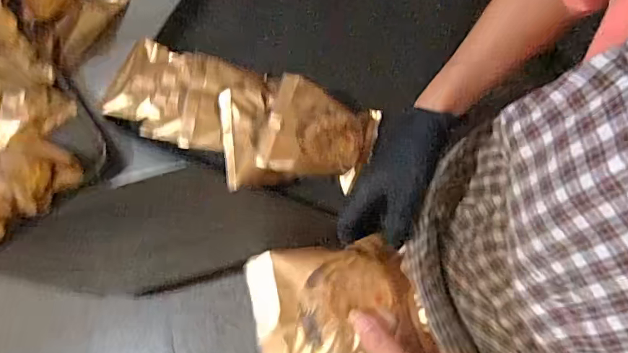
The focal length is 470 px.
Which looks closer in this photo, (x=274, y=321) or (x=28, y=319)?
(x=274, y=321)

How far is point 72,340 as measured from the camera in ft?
4.757

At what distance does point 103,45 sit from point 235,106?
33.7 cm

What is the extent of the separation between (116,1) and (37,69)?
169 mm

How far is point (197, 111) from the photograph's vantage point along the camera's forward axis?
0.557 m

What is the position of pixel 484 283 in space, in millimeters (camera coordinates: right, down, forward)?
(140, 86, 395)

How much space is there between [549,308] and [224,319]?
3.875 feet

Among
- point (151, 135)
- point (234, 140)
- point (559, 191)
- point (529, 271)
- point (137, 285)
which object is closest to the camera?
point (559, 191)

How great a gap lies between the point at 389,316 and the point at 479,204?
0.127m

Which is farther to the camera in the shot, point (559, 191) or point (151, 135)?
point (151, 135)

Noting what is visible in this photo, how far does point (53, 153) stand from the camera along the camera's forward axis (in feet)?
2.013

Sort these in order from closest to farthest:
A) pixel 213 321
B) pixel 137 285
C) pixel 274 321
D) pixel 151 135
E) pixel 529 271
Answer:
pixel 529 271
pixel 274 321
pixel 151 135
pixel 137 285
pixel 213 321

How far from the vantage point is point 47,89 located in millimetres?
660

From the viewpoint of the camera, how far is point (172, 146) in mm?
596

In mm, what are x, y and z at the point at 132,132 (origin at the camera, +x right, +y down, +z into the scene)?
(-240, -59, 621)

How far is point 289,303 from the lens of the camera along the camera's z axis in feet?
1.218

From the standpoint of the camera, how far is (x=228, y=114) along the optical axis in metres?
0.551

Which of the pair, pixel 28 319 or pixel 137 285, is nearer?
pixel 137 285

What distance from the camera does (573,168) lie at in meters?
0.244

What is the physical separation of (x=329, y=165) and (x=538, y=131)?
299 mm

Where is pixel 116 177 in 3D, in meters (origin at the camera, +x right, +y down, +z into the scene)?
(-0.262, -0.001, 0.631)

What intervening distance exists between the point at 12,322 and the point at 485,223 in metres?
1.539

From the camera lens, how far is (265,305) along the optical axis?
0.373 m
